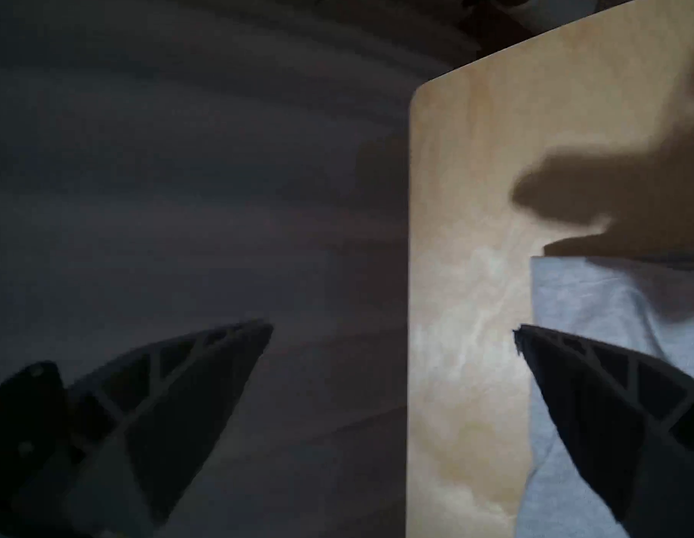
Question: depth of point column 232, row 447
Give it in centimeters.
Answer: 76.7

Question: depth of point column 121, row 170
Give it in centimeters.
Answer: 61.6

Question: depth of point column 293, row 7
Give it in centimeters.
Answer: 72.9

Question: depth of point column 358, row 210
Give it in centimeters.
Answer: 86.8

Question: depth of point column 224, row 535
Give it in centimeters.
Answer: 77.1

